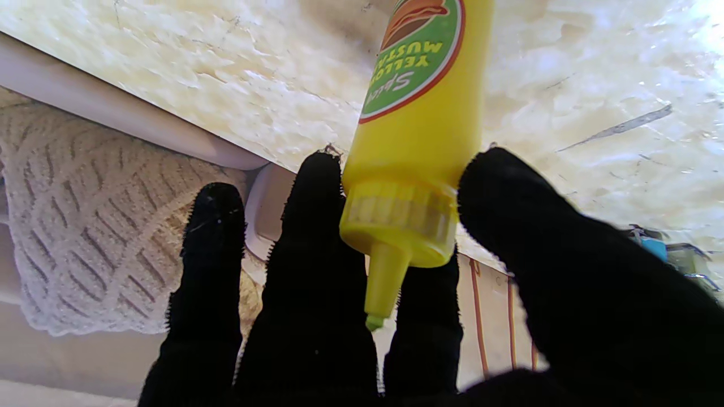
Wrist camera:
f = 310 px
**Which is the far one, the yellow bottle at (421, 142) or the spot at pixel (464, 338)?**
the spot at pixel (464, 338)

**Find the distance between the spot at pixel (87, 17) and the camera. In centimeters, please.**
It's roughly 22.5 centimeters from the lens.

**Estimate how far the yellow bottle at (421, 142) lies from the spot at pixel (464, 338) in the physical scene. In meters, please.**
Approximately 0.434 meters.

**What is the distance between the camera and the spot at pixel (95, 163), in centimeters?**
25.1 centimeters or so.

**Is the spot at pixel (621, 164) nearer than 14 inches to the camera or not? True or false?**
true

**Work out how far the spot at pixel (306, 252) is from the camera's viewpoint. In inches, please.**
It's 3.5 inches away.

